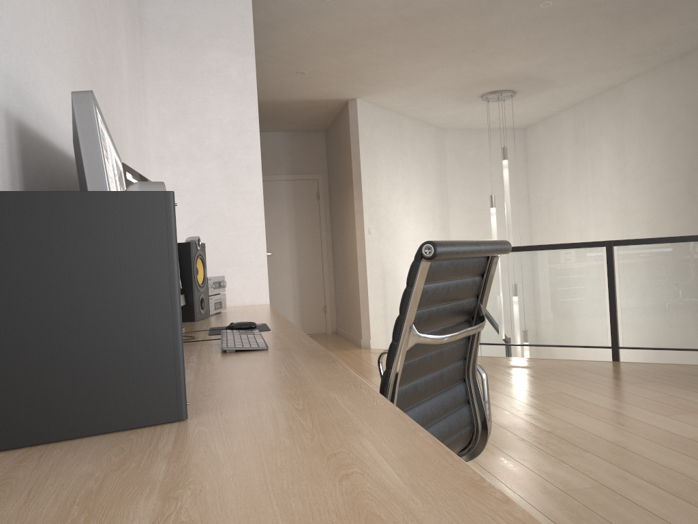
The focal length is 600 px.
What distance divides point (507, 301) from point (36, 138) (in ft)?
15.7

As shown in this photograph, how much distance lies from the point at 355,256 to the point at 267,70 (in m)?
2.23

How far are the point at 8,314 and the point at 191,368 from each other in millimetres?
586

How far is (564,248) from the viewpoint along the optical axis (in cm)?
519

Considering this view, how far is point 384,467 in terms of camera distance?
2.04 feet

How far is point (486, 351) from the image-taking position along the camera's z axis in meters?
6.75

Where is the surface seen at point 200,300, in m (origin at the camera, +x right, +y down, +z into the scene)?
(-0.63, 0.16, 2.59)

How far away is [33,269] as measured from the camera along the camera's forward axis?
0.78 m

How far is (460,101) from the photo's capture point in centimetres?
689

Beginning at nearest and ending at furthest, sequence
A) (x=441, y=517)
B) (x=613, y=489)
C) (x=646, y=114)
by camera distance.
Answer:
(x=441, y=517), (x=613, y=489), (x=646, y=114)

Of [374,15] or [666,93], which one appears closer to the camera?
[374,15]

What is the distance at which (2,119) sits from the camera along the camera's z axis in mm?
1054

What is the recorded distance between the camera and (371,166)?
6.70 m

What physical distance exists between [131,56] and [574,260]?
12.8ft

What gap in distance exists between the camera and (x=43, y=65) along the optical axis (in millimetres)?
1335

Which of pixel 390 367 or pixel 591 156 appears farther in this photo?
pixel 591 156

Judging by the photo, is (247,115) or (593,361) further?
(593,361)

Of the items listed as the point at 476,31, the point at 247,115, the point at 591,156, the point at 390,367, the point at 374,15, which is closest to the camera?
the point at 390,367

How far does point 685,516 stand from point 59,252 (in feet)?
7.34

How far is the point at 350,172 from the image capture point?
263 inches

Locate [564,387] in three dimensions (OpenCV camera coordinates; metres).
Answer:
(1.48, 0.87, 4.17)

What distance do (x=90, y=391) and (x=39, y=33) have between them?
35.8 inches

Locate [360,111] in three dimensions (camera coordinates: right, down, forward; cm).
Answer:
(12, -163, 657)
